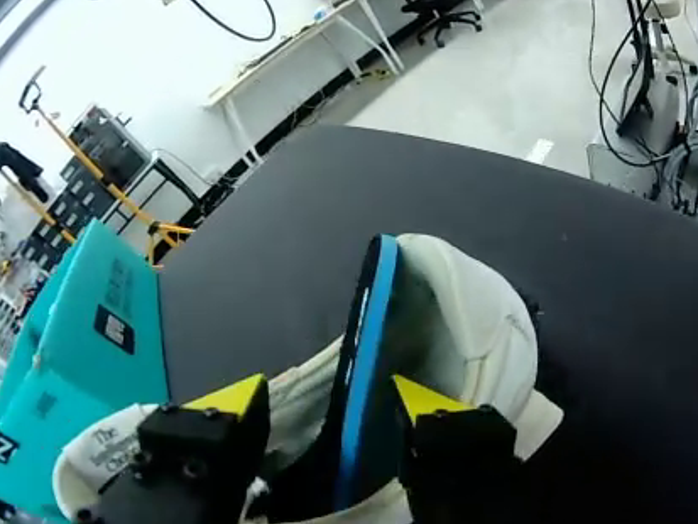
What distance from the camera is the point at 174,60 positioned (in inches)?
90.01

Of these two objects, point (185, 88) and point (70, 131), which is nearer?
point (70, 131)

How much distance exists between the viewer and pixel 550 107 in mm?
1463

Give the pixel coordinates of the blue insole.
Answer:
(365,347)

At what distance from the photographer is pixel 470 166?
31.3cm

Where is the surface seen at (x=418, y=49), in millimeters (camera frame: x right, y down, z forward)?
(687, -1980, 2887)

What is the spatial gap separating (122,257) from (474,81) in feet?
7.350

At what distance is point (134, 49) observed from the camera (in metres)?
2.067

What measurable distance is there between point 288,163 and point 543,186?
41.4 centimetres

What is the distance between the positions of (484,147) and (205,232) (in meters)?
1.412

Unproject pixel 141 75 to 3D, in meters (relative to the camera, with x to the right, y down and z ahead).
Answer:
(-1.625, -1.487, 2.191)

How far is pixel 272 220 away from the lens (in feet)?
1.500

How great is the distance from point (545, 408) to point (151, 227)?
99.23 inches

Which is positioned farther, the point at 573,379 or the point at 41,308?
the point at 41,308

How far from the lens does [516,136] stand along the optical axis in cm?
148.4

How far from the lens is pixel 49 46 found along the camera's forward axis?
164.1cm

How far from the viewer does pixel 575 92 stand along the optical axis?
141.5 cm

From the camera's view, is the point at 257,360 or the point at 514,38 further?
the point at 514,38
